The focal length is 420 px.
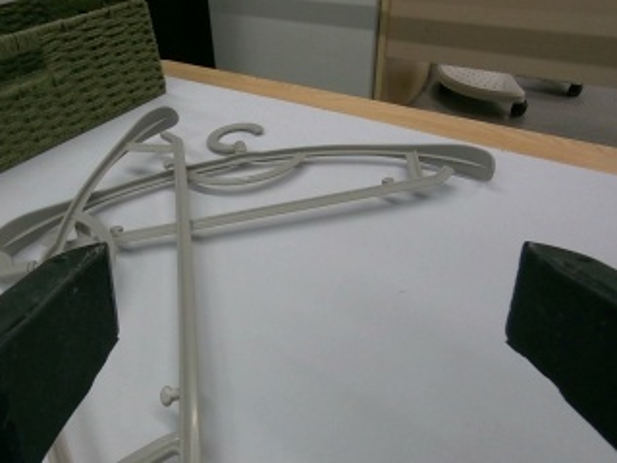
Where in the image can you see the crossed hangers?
(299, 168)

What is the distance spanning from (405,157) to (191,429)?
29.7 cm

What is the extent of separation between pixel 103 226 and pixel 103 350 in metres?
0.269

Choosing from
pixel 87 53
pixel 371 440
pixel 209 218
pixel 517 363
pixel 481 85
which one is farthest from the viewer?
pixel 481 85

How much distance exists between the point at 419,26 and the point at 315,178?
47.38 inches

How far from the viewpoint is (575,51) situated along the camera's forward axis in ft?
4.016

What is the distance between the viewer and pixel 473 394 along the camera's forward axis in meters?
0.230

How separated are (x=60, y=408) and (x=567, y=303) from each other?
0.094 m

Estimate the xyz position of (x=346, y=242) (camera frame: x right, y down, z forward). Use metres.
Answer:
(0.028, 0.008, 0.325)

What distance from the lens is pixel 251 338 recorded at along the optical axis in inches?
10.17

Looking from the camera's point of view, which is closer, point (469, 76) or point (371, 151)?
point (371, 151)

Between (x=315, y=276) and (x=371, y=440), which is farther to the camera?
(x=315, y=276)

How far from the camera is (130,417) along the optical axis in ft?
0.720

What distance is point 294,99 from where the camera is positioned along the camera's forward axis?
56.3 cm

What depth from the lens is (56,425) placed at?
6.8 centimetres

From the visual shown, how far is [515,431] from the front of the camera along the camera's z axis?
21.5 centimetres

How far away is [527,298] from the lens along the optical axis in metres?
0.092

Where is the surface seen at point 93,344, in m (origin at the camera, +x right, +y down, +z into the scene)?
(-0.043, 0.022, 0.080)
